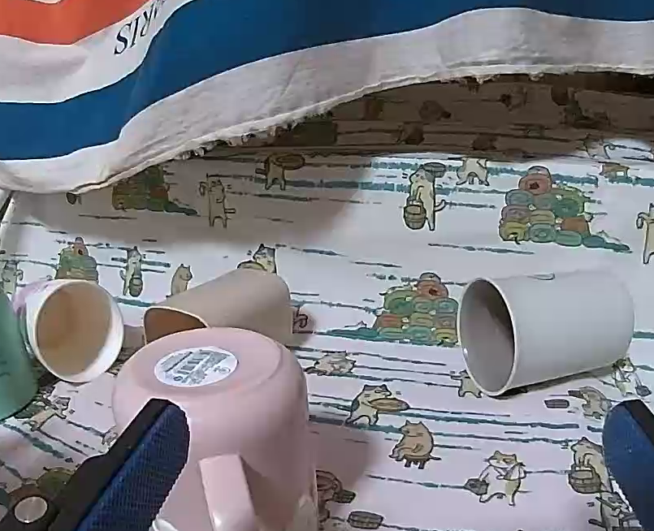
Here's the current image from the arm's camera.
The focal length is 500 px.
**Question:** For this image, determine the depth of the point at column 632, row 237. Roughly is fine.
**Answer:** 0.34 metres from the camera.

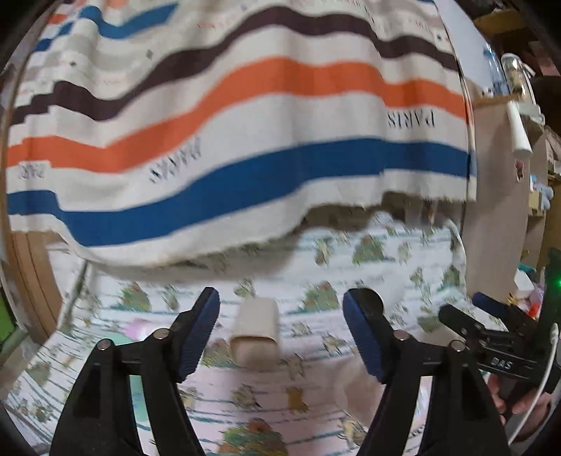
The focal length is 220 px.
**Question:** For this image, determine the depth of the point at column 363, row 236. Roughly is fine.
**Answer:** 0.40 metres from the camera.

